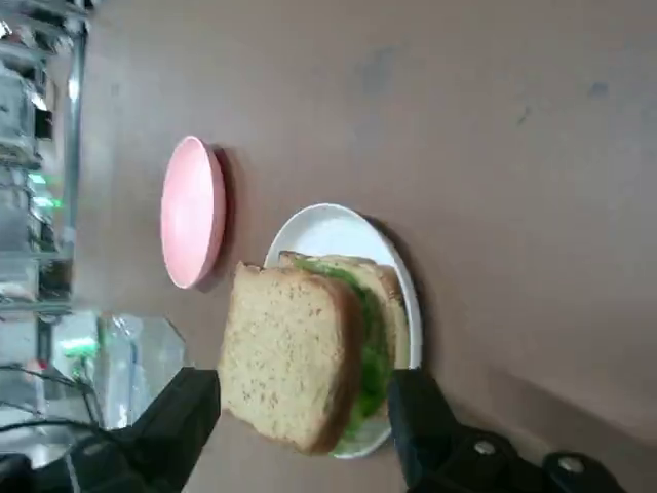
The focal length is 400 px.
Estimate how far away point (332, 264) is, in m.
0.281
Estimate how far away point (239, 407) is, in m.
0.270
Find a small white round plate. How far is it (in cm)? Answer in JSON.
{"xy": [322, 228], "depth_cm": 31.9}
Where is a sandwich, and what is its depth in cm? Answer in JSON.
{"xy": [315, 336], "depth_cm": 22.6}
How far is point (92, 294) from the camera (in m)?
1.292
